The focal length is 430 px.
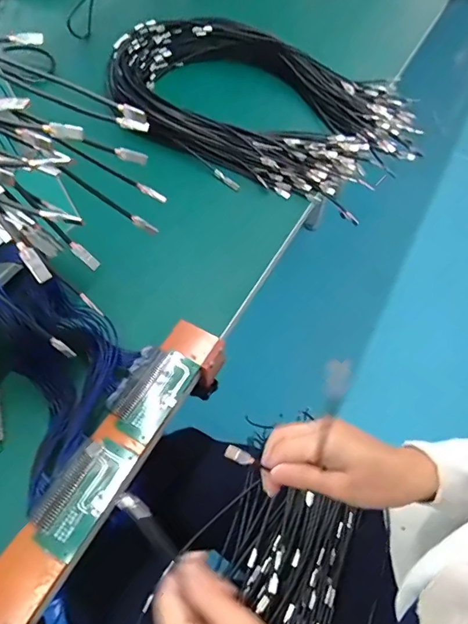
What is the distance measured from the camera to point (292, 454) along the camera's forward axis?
1.148 ft

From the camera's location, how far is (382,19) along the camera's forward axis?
108.0cm

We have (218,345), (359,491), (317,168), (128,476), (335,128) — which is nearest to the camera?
(359,491)

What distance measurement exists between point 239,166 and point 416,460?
0.466 meters

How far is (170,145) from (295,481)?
1.641 feet

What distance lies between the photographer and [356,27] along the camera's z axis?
116.5 cm

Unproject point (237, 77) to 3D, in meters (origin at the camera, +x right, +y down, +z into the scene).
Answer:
(0.007, -0.460, 0.842)

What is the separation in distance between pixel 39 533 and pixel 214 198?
46.5 cm

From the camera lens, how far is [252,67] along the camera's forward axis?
2.651ft

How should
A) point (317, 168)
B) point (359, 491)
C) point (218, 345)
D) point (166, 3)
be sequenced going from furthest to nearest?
1. point (166, 3)
2. point (317, 168)
3. point (218, 345)
4. point (359, 491)

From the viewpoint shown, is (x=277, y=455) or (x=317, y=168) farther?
(x=317, y=168)

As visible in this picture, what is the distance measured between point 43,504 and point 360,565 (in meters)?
0.315

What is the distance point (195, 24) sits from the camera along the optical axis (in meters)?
0.777

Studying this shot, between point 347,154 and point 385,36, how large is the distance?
26.32 inches

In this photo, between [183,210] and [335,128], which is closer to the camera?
[183,210]

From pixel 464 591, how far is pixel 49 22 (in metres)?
1.237

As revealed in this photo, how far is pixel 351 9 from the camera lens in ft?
3.667

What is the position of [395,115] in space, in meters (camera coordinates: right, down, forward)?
(0.267, -0.325, 0.709)

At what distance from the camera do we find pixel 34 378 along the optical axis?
1.380 feet

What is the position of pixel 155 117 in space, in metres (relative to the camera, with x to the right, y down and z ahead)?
(-0.117, -0.290, 0.640)

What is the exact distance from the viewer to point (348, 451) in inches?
13.16

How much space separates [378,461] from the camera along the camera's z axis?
333 millimetres

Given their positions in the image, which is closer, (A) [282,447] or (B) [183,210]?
(A) [282,447]
